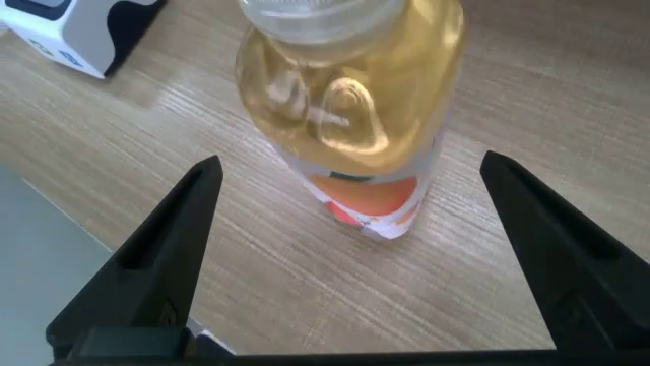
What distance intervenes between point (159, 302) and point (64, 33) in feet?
0.970

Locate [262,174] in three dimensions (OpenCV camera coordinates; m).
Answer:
(-0.045, -0.005, 0.236)

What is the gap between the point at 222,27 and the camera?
0.978ft

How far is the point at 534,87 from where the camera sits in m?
0.213

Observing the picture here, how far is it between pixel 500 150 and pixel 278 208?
0.480ft

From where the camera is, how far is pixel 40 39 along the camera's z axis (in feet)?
0.949

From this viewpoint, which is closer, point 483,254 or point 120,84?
point 483,254

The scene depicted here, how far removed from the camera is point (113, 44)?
0.294 meters

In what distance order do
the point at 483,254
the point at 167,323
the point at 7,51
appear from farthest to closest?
the point at 7,51
the point at 483,254
the point at 167,323

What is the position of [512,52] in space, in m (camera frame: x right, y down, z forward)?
(0.129, -0.089, 0.225)

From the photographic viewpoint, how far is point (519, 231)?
3.75 inches

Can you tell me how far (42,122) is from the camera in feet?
1.006

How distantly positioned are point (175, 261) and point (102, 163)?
246mm

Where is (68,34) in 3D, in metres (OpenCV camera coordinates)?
(-0.208, -0.120, 0.264)

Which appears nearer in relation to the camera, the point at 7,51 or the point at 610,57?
the point at 610,57

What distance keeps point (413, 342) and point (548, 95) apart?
17.4 centimetres

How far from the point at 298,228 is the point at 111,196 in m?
0.159

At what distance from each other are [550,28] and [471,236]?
0.515 feet

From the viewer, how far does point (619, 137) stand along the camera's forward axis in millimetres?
192

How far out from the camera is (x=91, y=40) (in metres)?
0.279

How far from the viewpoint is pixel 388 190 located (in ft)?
0.337

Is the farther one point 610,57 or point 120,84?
point 120,84

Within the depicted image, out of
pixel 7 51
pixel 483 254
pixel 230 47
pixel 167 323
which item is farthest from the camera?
pixel 7 51
